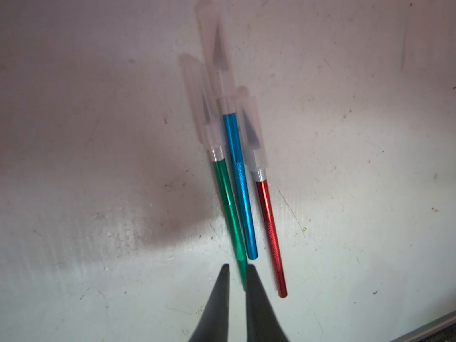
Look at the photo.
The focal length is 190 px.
tool-frame planar fingertip move to the translucent protective cap at (246, 103):
right 0.6 centimeters; up 6.9 centimeters
forward distance from the fingertips along the approach axis to the translucent protective cap at (246, 103):
5.2 centimeters
